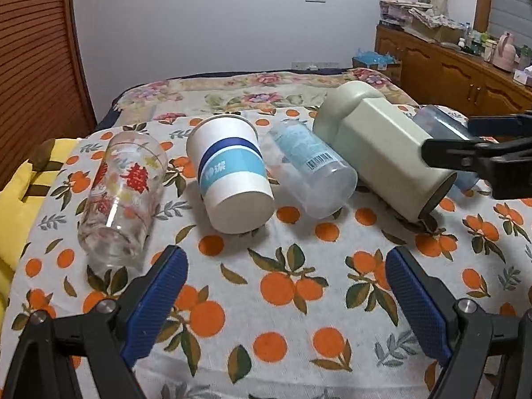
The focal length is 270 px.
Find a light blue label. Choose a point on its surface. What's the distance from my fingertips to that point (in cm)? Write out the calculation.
Where the fingertips would meet: pixel (287, 245), depth: about 13.1 cm
Light blue label: pixel (231, 161), depth: about 20.3 cm
Ahead = object depth - fingertip depth = 20.3 - 13.1 = 7.2 cm
Right of the fingertips: about -4.2 cm
Down from the fingertips: about -4.5 cm
Straight-line distance = sqrt(ahead^2 + right^2 + down^2) = sqrt(7.2^2 + (-4.2)^2 + (-4.5)^2) = 9.5 cm
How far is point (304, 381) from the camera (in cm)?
12.9
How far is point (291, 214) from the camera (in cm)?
24.1
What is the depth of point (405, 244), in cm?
21.7
